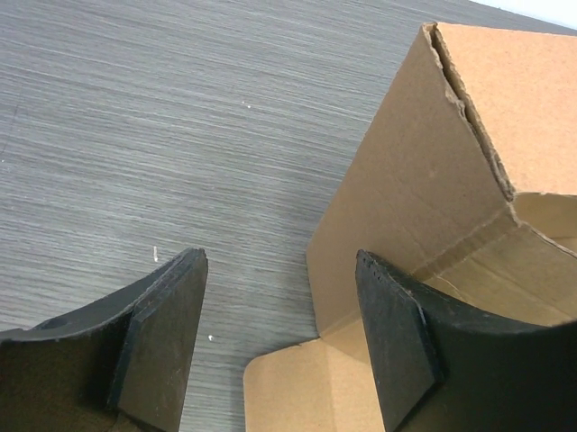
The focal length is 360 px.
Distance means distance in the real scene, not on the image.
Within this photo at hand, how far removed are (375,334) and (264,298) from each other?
126 mm

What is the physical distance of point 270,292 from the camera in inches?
9.53

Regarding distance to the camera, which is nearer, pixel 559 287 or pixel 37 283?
pixel 559 287

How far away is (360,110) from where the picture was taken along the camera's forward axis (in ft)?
1.044

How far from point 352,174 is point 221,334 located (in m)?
0.134

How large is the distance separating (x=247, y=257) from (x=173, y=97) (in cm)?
14.8

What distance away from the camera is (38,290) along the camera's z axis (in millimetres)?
217

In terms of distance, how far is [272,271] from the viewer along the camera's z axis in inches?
9.75

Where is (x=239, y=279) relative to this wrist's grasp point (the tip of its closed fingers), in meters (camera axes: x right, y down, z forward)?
(-0.031, 0.024, 0.093)

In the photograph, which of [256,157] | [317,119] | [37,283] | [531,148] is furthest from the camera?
[317,119]

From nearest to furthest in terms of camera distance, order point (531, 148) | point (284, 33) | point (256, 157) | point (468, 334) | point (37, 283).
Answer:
1. point (468, 334)
2. point (531, 148)
3. point (37, 283)
4. point (256, 157)
5. point (284, 33)

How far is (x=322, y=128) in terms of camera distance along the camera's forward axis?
0.996 ft

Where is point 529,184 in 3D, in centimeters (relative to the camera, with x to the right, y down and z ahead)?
(5.7, -0.8, 8.3)

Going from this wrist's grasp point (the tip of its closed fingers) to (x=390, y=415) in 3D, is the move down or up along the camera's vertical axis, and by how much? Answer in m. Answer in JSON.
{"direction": "down", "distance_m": 0.041}

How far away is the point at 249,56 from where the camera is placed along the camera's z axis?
1.050 ft

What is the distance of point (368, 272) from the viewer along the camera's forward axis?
13.3cm

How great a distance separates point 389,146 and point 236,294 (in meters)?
0.151

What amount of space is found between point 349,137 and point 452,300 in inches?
9.09

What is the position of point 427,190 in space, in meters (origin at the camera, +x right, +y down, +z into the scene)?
(0.042, -0.008, 0.108)

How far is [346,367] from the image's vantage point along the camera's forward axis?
231mm

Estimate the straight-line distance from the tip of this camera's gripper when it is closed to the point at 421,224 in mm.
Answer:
61

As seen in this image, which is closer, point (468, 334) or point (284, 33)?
point (468, 334)

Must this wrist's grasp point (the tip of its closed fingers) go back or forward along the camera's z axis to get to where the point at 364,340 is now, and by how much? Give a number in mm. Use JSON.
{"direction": "forward", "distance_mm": 49}

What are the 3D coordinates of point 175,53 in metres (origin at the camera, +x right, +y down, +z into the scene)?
(-0.099, -0.144, 0.307)

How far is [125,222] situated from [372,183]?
0.583 ft

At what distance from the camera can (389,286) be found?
0.107 meters
